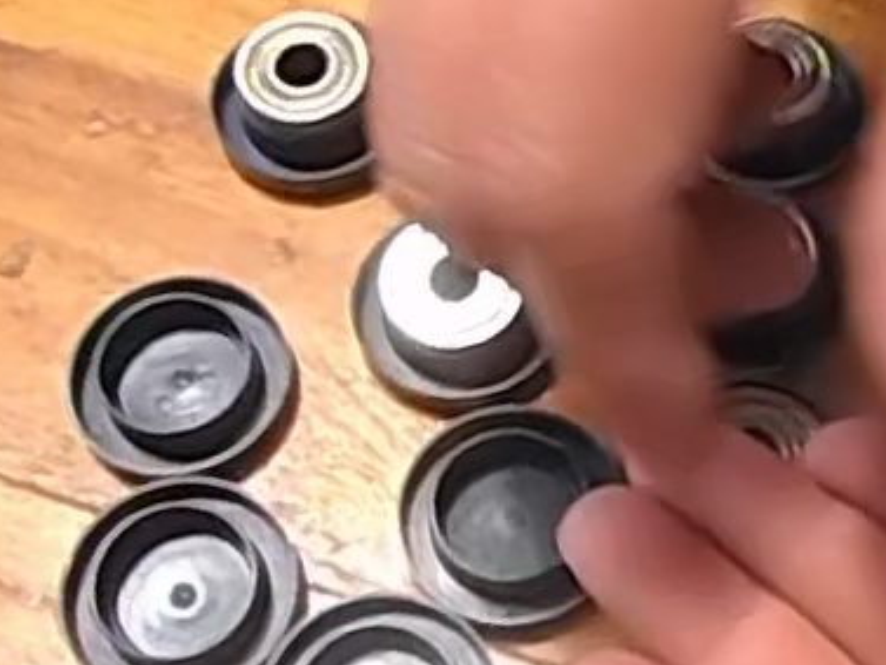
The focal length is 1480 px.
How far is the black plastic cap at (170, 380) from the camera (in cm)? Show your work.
Edges: (68, 380), (298, 380)
Physical size ~ 3.5 cm
Apparent size = 298 - 68 = 230 px
Depth = focal length * physical size / apparent size = 1480 * 3.5 / 230 = 22.5 cm
